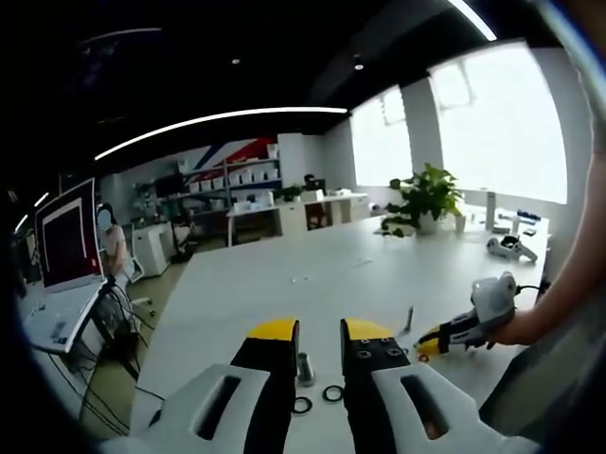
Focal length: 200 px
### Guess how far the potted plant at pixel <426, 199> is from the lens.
~0.82 m

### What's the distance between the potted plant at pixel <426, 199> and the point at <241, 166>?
~5.31 m

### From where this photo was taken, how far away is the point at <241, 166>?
~5.16 m

